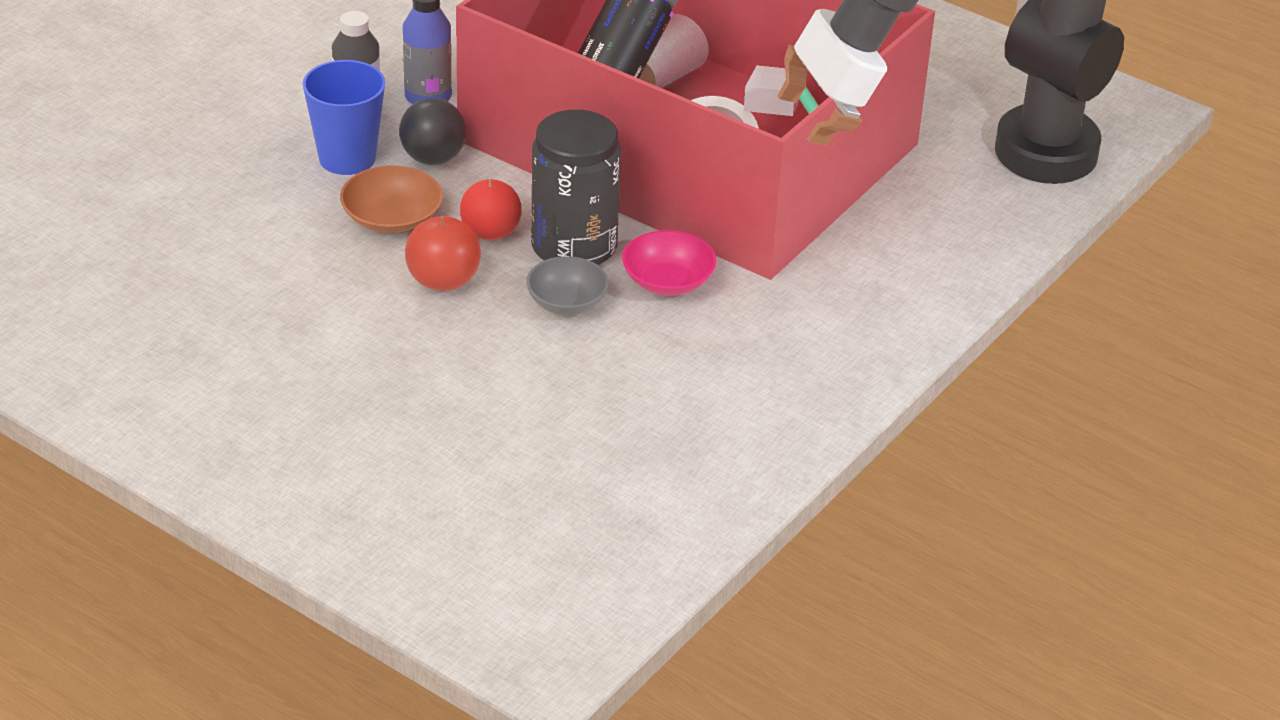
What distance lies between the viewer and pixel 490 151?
2.710 metres

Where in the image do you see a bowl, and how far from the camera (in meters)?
(391, 198), 2.642 meters

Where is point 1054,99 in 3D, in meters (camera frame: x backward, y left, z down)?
(-2.667, -0.436, -0.274)

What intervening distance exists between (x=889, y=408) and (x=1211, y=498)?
4.374 feet

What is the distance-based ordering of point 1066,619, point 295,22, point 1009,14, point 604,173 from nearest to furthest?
point 604,173, point 295,22, point 1066,619, point 1009,14

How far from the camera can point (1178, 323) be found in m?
3.917

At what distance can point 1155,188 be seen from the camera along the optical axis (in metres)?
4.187

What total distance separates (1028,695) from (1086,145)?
2.951 feet

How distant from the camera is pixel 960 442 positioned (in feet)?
12.093

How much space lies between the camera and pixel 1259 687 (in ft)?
10.946

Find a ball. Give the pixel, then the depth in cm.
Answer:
(432, 131), 264.7 cm

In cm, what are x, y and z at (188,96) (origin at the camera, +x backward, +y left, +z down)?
(-277.8, 49.5, -28.9)

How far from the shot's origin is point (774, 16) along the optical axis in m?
2.775

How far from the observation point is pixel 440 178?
267.9 cm

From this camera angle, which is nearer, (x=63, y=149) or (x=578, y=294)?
(x=578, y=294)

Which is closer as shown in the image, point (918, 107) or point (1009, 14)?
point (918, 107)

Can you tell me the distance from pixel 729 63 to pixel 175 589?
111.3 cm

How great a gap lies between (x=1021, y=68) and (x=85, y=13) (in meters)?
1.064

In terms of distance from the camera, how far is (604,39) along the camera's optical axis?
265.7 centimetres
